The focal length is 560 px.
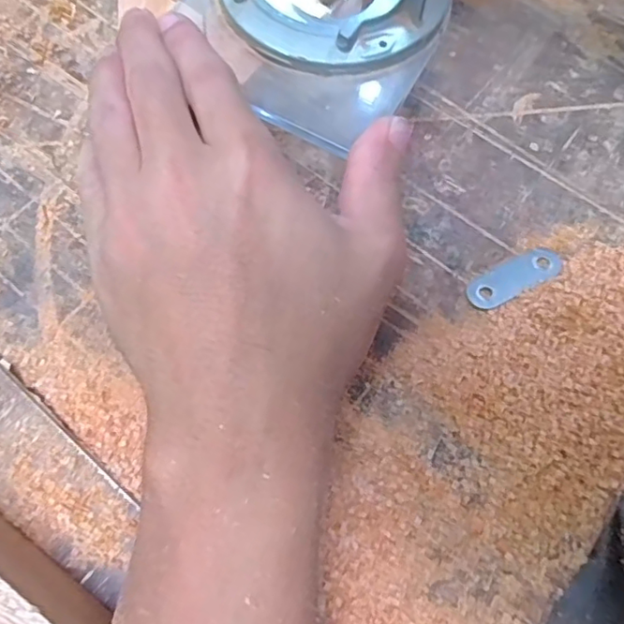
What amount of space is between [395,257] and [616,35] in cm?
21.7

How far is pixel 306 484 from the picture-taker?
158mm

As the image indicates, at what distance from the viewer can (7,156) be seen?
26.0cm

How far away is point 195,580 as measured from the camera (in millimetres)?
144

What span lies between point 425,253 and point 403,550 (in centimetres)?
12.2

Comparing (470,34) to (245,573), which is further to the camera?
(470,34)

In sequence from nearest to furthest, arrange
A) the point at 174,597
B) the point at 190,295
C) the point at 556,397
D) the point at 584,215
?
the point at 174,597, the point at 190,295, the point at 556,397, the point at 584,215

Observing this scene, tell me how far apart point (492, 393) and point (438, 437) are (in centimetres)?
2.7

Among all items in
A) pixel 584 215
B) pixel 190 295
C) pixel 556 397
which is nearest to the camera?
pixel 190 295

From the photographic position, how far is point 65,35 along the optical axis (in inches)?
11.19

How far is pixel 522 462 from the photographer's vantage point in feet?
0.702

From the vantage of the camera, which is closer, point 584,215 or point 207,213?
point 207,213

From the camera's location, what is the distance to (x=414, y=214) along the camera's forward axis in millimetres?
255

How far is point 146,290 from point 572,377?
16.6cm

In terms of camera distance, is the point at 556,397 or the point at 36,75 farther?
the point at 36,75

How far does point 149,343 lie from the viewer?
0.171m

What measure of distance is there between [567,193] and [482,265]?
5.8 centimetres

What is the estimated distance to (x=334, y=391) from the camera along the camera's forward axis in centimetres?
17.3

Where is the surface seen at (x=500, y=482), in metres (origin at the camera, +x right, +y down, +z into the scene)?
(0.071, 0.064, 0.213)

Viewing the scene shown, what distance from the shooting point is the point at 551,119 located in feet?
0.905

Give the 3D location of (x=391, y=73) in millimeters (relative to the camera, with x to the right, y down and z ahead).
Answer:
(31, -95, 223)

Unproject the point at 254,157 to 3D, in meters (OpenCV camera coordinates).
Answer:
(-0.018, -0.048, 0.175)

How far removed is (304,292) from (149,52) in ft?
0.346
